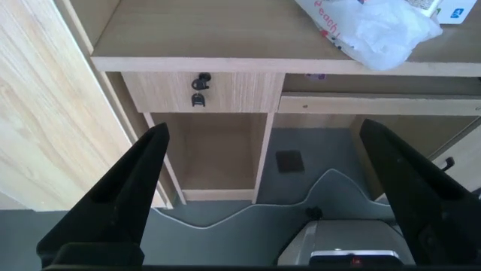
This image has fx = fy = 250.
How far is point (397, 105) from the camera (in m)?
0.513
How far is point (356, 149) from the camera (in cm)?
110.2
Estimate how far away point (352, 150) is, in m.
1.102
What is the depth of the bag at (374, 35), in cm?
39.5
